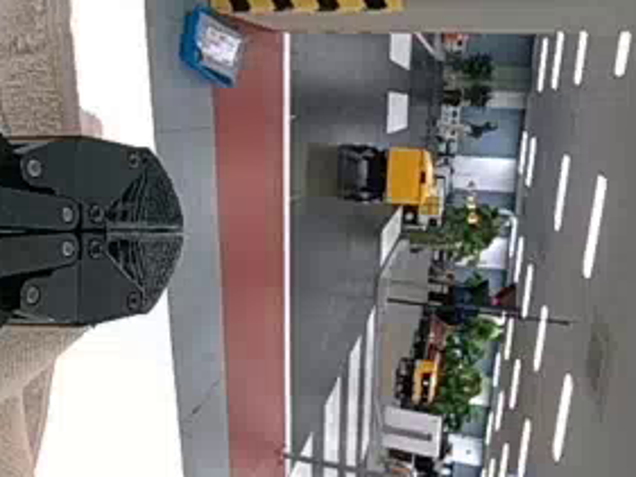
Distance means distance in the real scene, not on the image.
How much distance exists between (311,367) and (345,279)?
1.181 meters

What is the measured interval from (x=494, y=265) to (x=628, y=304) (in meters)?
8.700

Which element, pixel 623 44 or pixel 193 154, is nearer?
pixel 193 154

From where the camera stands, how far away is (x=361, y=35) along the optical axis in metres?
4.666

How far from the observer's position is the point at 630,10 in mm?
1750

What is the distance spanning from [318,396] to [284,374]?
1064mm

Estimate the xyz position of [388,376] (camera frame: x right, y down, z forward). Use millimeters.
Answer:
(1204, 2349, 8316)

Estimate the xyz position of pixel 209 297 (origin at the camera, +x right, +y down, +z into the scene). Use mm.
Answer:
(-493, 269, 2284)

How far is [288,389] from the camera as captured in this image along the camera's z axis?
3544 millimetres

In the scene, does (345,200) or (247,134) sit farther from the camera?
(345,200)

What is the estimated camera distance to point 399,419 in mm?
7601

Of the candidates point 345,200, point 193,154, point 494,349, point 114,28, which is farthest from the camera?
point 494,349

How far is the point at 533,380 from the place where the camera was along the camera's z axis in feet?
28.205

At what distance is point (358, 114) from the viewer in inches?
193.31

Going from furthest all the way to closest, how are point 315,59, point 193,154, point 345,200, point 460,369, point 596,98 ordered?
point 460,369
point 596,98
point 345,200
point 315,59
point 193,154

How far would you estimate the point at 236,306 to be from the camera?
8.467 ft

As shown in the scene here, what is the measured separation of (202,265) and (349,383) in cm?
374.7

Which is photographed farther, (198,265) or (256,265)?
(256,265)

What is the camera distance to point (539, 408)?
7.846 m

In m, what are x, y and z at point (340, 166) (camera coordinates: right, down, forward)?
(0.209, -0.649, 4.383)

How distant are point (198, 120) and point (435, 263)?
8.878m

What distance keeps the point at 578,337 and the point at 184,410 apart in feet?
18.215

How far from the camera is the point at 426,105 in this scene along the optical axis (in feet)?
34.936
